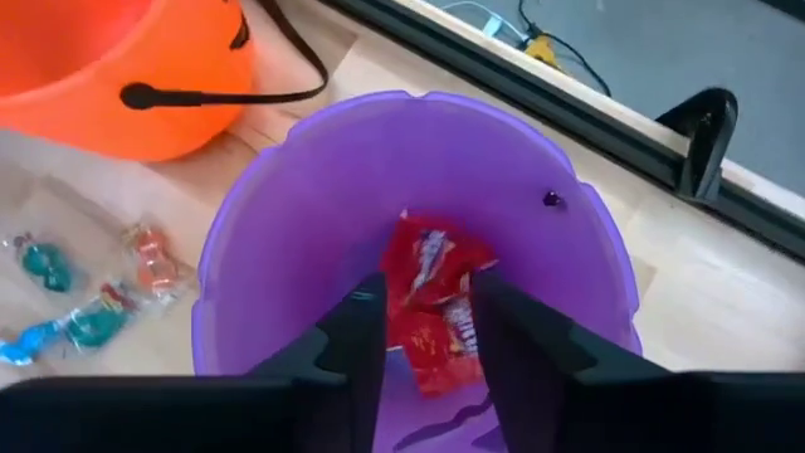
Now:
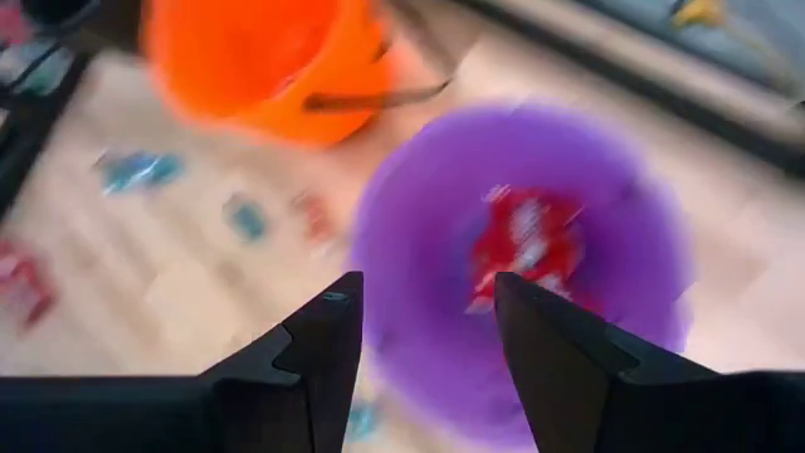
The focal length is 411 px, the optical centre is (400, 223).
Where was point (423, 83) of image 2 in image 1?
[294, 87]
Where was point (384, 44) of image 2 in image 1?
[243, 32]
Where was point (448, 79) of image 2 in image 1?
[321, 86]
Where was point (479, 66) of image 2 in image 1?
[356, 72]
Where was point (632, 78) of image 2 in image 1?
[520, 87]
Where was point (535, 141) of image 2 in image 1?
[444, 142]
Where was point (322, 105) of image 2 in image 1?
[156, 95]
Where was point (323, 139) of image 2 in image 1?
[161, 149]
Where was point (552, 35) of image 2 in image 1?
[438, 40]
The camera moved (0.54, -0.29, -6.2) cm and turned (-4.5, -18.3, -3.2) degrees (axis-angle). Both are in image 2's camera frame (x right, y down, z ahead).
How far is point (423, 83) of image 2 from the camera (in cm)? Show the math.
Same point in image 1: (294, 87)
Lens distortion: small
With the camera's turn undone = (294, 87) rotated by (4.5, 18.3, 3.2) degrees = (435, 52)
Parallax in y = 52 − 83 = -31 px
Pixels from centre = 52 − 223 = -171 px
Depth = (focal length × move down − pixels from centre × move ahead) ÷ parallax = (411 × (-0.29) − (-171) × (-6.2)) ÷ (-31) = (-119.19 − 1060.2) ÷ (-31) = -1179.39 ÷ (-31) = 38.0 cm
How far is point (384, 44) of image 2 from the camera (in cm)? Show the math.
Same point in image 1: (243, 32)
Lens distortion: small
With the camera's turn undone = (243, 32) rotated by (4.5, 18.3, 3.2) degrees = (389, 0)
Parallax in y = 0 − 44 = -44 px
Pixels from centre = 0 − 223 = -223 px
Depth = (focal length × move down − pixels from centre × move ahead) ÷ parallax = (411 × (-0.29) − (-223) × (-6.2)) ÷ (-44) = (-119.19 − 1382.6) ÷ (-44) = -1501.79 ÷ (-44) = 34.1 cm
